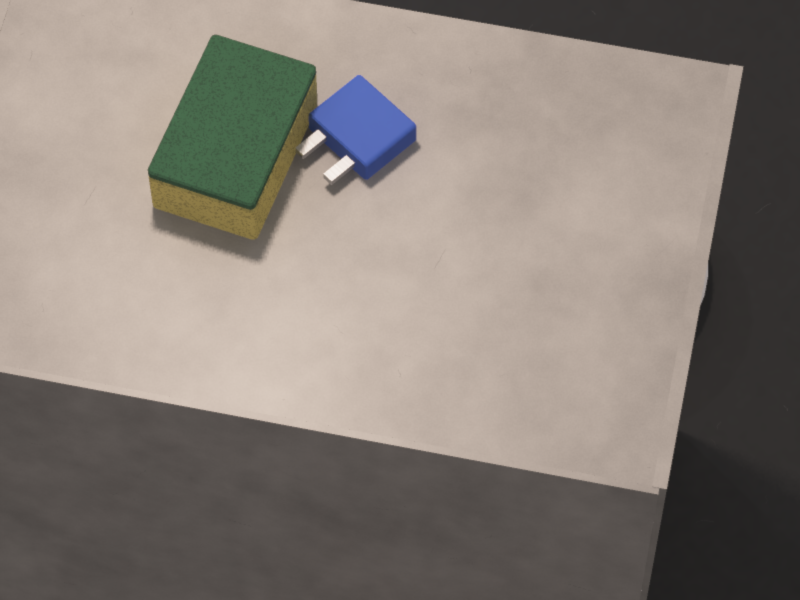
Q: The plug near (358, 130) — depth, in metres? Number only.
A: 1.60
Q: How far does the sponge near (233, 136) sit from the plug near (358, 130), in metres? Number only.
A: 0.07
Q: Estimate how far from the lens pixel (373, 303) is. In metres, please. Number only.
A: 1.57
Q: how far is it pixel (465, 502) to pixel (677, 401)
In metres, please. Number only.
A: 0.12
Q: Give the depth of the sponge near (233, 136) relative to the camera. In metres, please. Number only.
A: 1.57
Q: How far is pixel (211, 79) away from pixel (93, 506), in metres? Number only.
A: 0.26
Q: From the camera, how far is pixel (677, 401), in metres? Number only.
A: 1.54
